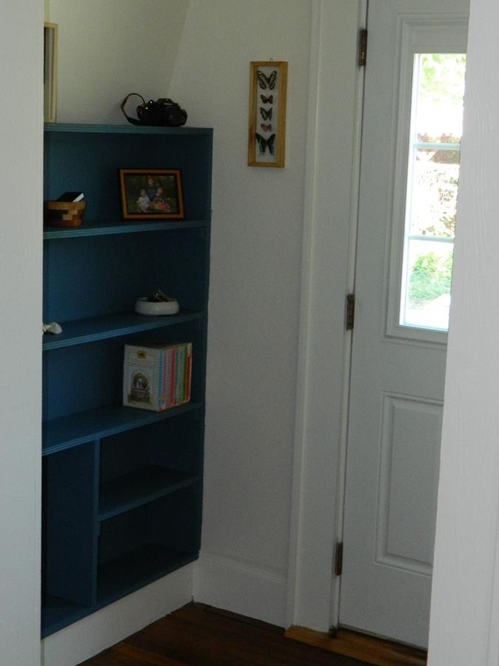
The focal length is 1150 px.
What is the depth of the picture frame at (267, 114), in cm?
360.0
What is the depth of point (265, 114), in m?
3.585
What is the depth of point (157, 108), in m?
3.543
